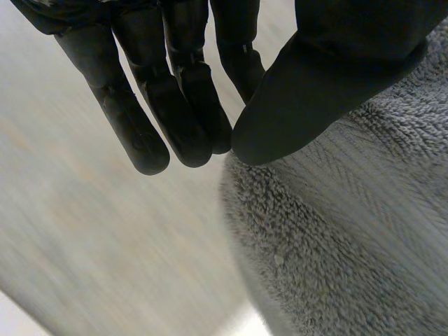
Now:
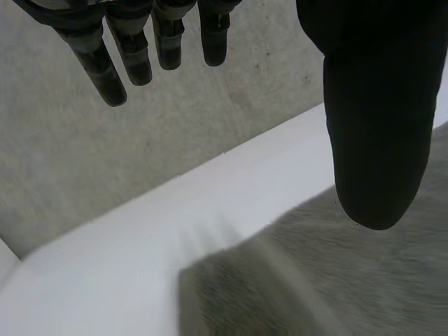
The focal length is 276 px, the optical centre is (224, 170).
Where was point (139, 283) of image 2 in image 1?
out of view
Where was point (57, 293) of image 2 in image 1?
out of view
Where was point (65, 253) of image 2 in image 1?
out of view
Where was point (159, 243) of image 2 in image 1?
out of view
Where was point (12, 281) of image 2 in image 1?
out of view
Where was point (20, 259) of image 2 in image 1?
out of view
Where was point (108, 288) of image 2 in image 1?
out of view
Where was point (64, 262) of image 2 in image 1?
out of view
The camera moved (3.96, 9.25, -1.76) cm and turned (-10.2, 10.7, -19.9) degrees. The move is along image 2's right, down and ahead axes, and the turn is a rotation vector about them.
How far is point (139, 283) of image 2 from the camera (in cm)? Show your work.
In image 1: out of view, so can't triangulate
Estimated depth ≈ 40.0 cm
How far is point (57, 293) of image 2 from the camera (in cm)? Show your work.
In image 1: out of view, so can't triangulate
Estimated depth ≈ 43.5 cm
